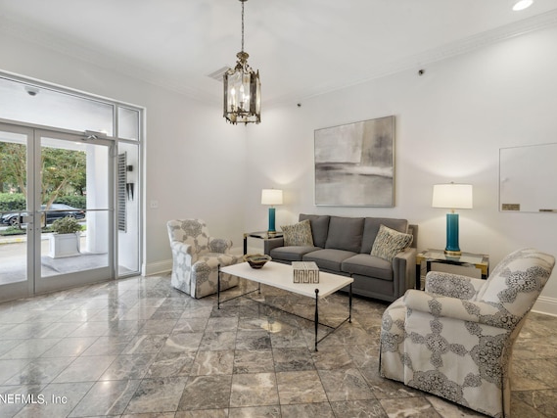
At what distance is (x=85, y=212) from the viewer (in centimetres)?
390

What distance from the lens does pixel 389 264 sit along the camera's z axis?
3.24 m

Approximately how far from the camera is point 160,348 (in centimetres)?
228

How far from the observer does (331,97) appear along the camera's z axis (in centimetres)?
466

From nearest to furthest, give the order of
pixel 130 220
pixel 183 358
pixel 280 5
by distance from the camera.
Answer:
pixel 183 358
pixel 280 5
pixel 130 220

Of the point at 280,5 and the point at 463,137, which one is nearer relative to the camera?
the point at 280,5

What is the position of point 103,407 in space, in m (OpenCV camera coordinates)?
(-1.04, 1.18, 1.63)

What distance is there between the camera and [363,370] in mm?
2035

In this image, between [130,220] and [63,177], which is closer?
[63,177]

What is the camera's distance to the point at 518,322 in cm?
153

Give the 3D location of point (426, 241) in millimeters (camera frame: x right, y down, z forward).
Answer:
(1977, 435, 3784)

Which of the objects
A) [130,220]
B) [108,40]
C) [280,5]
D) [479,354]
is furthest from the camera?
[130,220]

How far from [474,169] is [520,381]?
233cm

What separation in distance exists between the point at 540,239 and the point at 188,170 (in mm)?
4899

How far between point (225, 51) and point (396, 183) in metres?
2.96

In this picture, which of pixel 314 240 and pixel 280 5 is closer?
pixel 280 5

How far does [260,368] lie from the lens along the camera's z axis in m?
2.04

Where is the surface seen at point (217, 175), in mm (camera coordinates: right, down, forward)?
(-1188, -645, 5375)

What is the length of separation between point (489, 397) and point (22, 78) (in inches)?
206

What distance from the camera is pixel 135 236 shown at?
4.39 metres

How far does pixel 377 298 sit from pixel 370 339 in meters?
0.88

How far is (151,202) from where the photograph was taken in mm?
4400

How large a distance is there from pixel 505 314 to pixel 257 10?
127 inches
